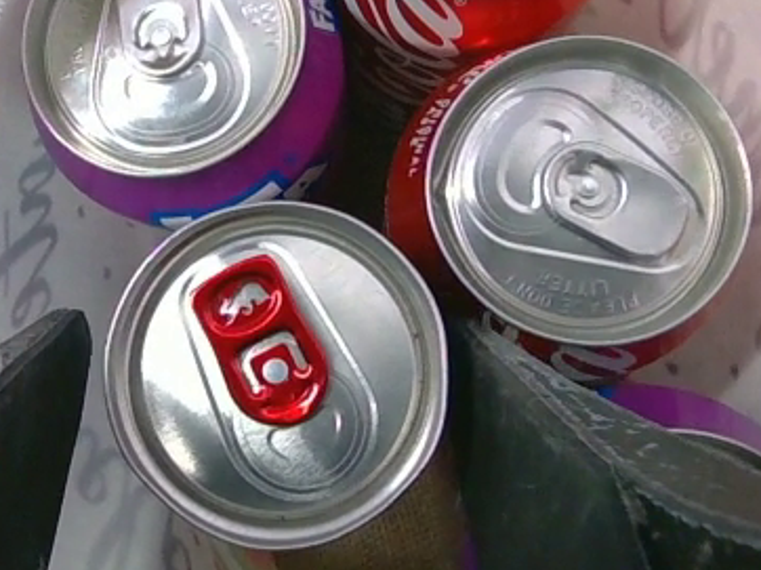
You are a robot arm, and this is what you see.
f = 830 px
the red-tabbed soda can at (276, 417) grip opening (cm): 5.1
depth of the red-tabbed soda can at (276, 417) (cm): 12.0
